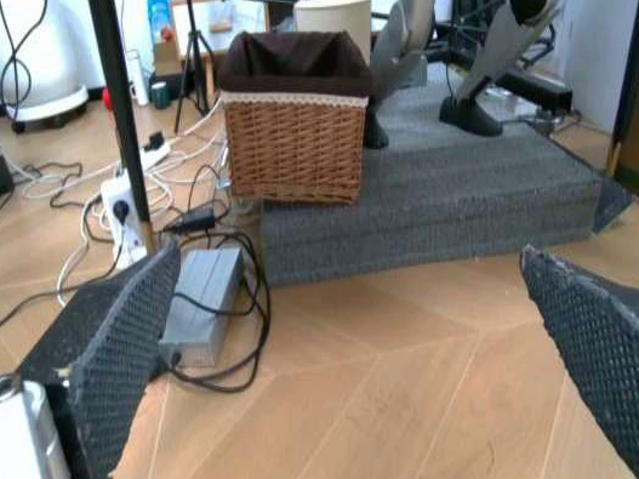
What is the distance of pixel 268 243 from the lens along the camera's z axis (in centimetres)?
85.9

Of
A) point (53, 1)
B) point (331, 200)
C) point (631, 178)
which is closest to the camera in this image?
point (331, 200)

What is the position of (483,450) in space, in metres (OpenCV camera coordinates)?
(0.244, 0.235, 0.585)

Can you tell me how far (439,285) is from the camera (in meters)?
0.857

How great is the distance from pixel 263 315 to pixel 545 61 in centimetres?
173.9

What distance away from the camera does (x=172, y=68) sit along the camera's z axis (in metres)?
2.122

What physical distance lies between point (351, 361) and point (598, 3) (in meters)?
1.373

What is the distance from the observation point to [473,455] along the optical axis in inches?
22.93

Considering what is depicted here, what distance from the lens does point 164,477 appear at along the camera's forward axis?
0.591 meters

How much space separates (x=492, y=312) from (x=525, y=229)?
0.212m

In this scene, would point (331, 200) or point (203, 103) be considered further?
point (203, 103)

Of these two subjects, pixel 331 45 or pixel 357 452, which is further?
pixel 331 45

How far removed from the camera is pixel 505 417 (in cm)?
62.1

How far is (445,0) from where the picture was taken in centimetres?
219.8

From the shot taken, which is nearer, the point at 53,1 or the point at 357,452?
the point at 357,452

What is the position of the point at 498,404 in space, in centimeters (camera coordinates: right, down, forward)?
(29.0, 19.9, 63.8)

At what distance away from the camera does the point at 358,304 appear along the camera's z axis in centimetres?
83.5

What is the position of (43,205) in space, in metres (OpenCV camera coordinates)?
(-0.969, -0.090, 1.342)

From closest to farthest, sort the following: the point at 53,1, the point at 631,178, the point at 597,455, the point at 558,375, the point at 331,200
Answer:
the point at 597,455
the point at 558,375
the point at 331,200
the point at 631,178
the point at 53,1

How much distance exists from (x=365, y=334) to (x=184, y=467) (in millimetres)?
368

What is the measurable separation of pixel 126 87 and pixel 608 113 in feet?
4.911

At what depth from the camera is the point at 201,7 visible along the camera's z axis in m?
1.992

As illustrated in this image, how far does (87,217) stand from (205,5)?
3.759 ft
